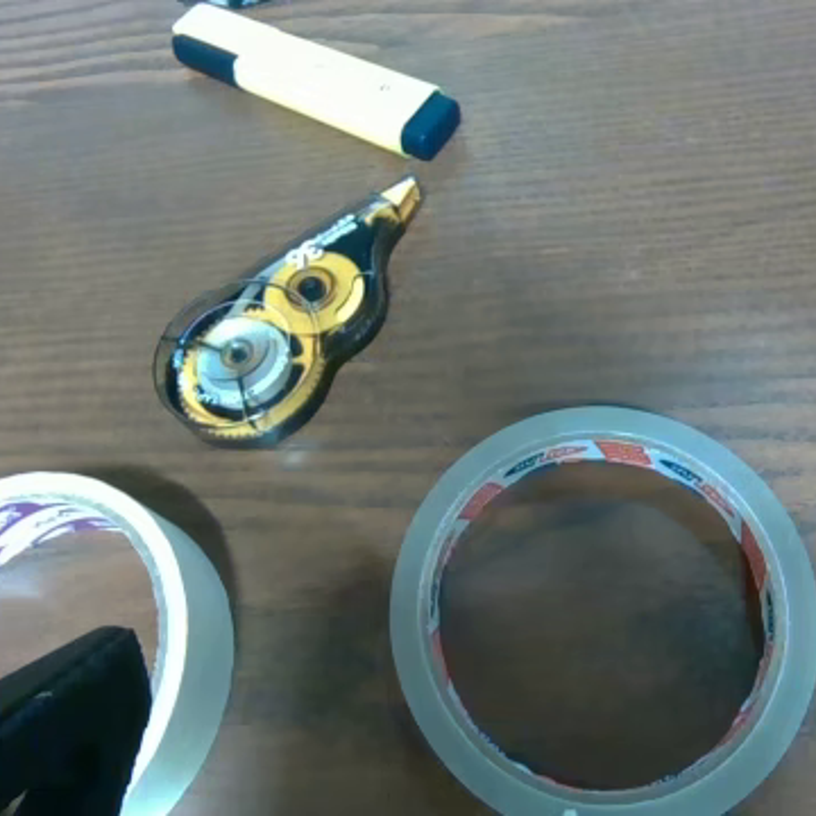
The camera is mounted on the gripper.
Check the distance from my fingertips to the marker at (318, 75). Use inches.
roughly 8.7 inches
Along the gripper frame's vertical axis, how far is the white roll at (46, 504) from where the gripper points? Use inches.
1.1 inches down
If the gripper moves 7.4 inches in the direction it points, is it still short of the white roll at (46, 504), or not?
no
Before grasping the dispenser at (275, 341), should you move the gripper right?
no
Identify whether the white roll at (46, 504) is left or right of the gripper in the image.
left
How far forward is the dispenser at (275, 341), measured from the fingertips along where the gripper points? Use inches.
roughly 4.8 inches
